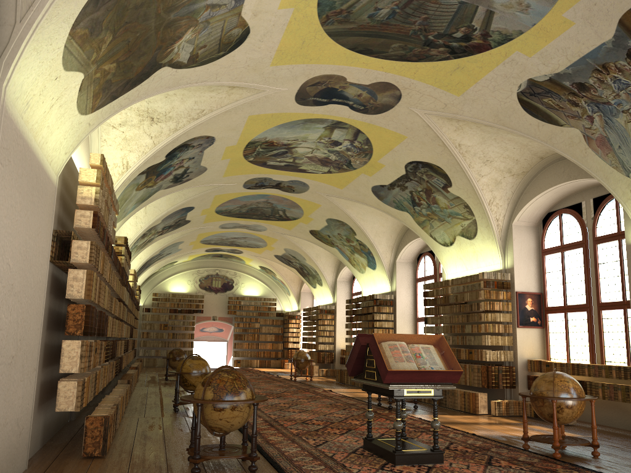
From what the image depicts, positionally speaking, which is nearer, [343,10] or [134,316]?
[343,10]

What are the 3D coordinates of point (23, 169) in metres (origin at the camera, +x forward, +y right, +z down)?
(6.27, -3.35, -0.90)

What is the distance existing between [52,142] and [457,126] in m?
9.34

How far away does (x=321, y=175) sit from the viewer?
1862 centimetres

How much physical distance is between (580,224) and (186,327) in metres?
27.9

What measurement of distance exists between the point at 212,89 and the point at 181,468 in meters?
7.51

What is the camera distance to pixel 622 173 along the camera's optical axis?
11105 millimetres

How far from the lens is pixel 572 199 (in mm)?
14586

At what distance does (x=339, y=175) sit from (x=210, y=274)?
2218 cm

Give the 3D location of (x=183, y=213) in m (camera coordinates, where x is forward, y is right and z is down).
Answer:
(21.83, -5.28, -1.36)

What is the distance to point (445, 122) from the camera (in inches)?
523

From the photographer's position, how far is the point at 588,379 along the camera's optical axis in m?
13.6

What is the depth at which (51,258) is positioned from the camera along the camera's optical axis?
8.61 meters

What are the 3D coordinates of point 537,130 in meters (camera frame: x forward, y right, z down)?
(11.90, 4.82, -2.54)

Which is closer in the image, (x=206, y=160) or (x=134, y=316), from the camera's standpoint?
(x=206, y=160)

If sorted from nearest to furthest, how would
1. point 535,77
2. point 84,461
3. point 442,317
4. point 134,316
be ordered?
point 84,461, point 535,77, point 442,317, point 134,316

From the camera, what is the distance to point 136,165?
12.7 meters

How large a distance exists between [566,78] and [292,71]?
532 cm

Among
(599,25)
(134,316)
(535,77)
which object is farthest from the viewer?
(134,316)

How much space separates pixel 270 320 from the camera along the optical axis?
3828 cm

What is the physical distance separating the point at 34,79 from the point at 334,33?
18.8 feet

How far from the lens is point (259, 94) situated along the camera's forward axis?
12135mm

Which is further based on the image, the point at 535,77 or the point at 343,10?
the point at 535,77
